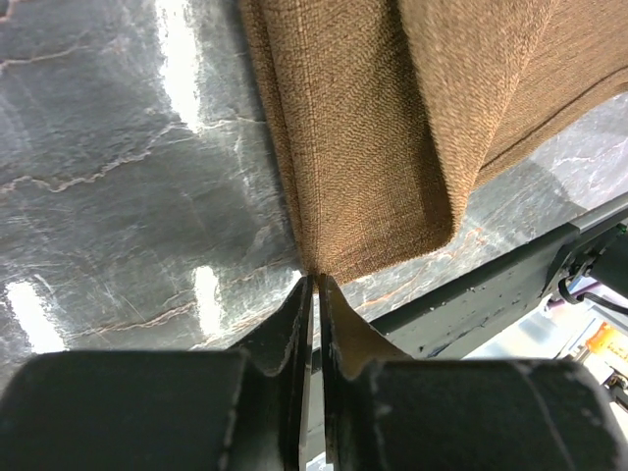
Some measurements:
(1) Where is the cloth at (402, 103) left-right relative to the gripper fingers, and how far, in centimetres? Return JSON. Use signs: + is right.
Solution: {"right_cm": 3.0}
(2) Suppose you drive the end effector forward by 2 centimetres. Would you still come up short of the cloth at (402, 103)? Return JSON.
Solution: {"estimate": true}
